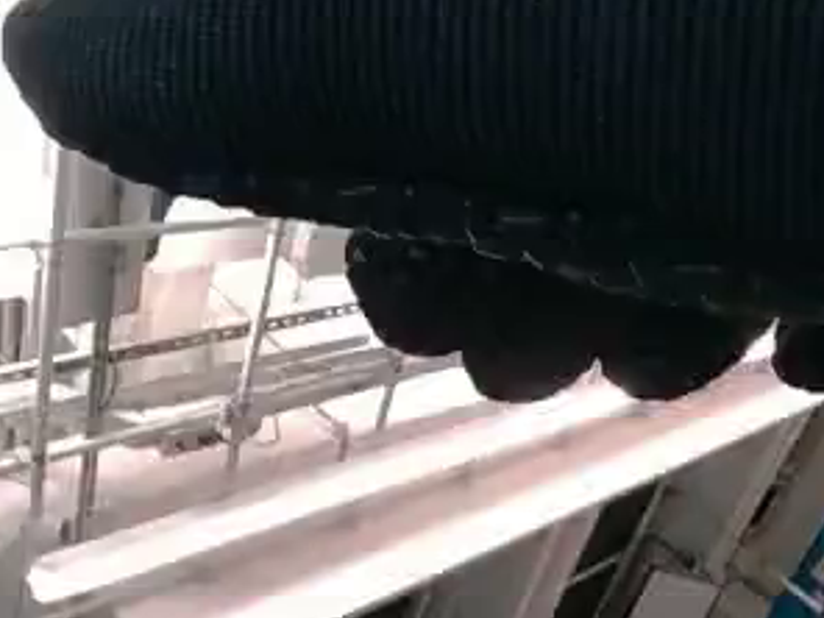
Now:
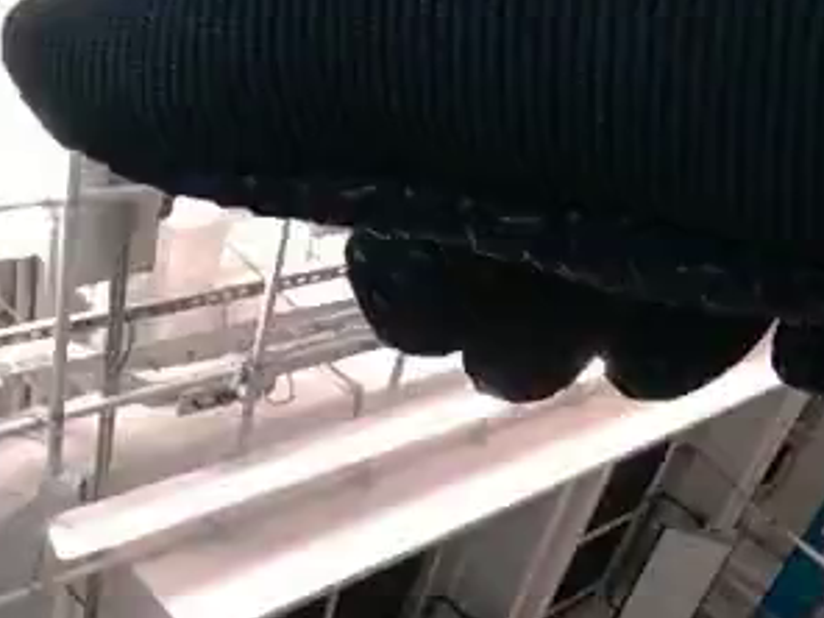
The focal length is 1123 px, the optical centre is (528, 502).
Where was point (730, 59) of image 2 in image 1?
on the gripper
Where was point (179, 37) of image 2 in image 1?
on the gripper
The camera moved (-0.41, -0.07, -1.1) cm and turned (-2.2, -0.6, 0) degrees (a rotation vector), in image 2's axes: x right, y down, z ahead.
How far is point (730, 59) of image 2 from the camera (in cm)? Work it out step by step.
Same point in image 1: it moves with the camera, so can't triangulate
Estimated depth ≈ 5.8 cm
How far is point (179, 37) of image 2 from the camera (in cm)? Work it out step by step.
Same point in image 1: it moves with the camera, so can't triangulate
Estimated depth ≈ 7.4 cm
